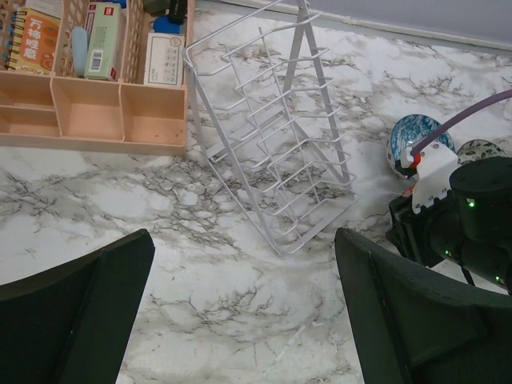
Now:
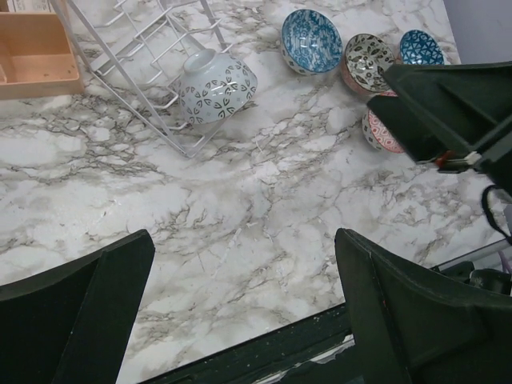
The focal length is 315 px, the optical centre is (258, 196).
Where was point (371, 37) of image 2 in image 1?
[489, 144]
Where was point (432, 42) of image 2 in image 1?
out of view
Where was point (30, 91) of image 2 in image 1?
[139, 149]
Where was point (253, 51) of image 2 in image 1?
[354, 139]
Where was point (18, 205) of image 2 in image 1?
hidden
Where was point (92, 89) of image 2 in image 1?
[192, 154]
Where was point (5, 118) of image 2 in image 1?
[112, 169]
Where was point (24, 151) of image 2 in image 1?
[119, 202]
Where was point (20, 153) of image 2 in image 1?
[115, 203]
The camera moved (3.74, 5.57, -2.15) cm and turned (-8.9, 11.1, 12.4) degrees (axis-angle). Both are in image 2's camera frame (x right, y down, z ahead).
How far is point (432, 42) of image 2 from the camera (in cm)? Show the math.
Same point in image 1: out of view, so can't triangulate
Depth by eye ≈ 64.6 cm
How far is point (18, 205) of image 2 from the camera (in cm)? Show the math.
Same point in image 1: hidden, so can't triangulate
Depth by eye ≈ 41.2 cm
